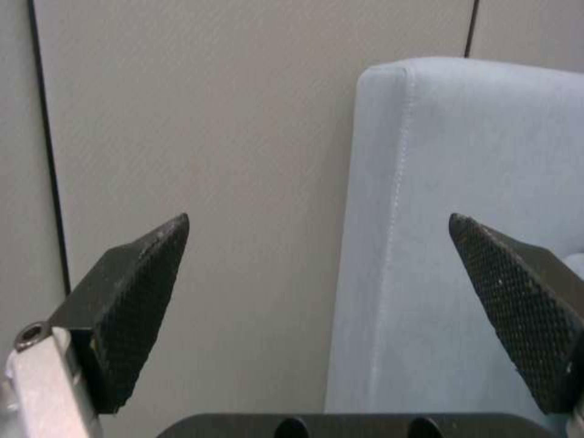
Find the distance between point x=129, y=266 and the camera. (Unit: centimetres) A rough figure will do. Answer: 8 centimetres.
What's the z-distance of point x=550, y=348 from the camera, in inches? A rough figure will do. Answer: 3 inches.
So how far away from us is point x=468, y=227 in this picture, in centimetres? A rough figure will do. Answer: 11 centimetres.
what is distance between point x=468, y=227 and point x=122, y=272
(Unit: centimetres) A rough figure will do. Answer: 11 centimetres.
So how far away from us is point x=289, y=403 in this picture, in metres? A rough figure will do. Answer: 0.42 metres.
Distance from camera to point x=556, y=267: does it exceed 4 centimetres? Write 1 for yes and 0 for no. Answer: 1
